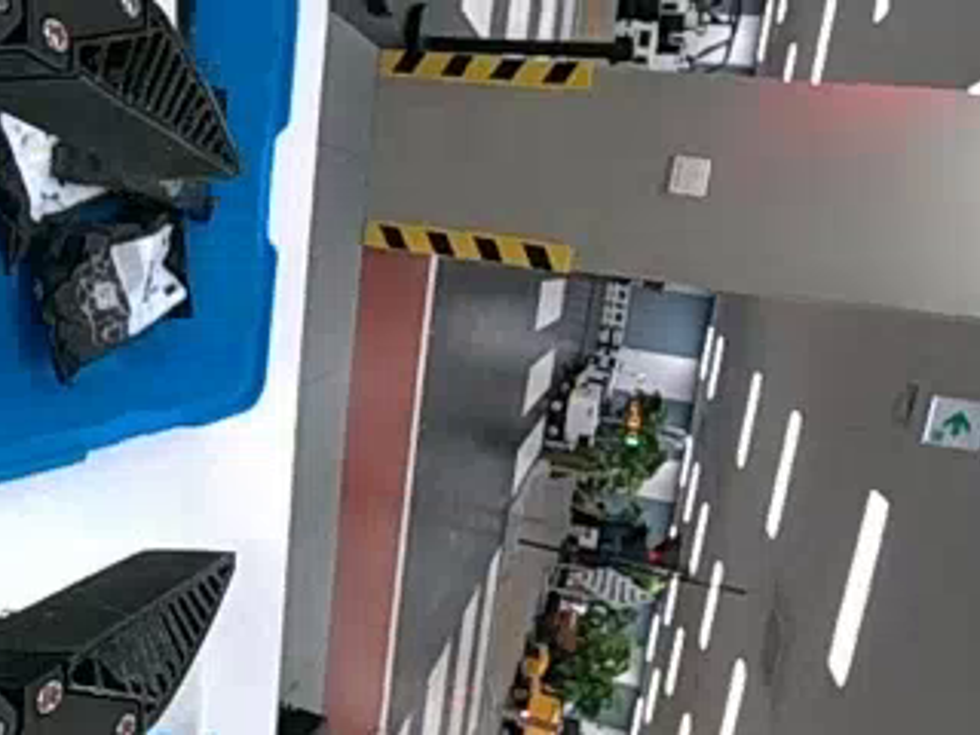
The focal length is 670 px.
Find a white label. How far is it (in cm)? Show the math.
Pixel: (957, 421)
Opposite edges: (953, 449), (961, 398)
Size in pixels = sqrt((961 - 953)**2 + (449 - 398)**2) = 52 px
Real size ~ 23.5 cm
Depth = focal length * real size / size in pixels = 670 * 23.5 / 52 = 302.8 cm
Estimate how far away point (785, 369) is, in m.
7.303
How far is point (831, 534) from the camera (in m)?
4.940
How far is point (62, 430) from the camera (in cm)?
33.6
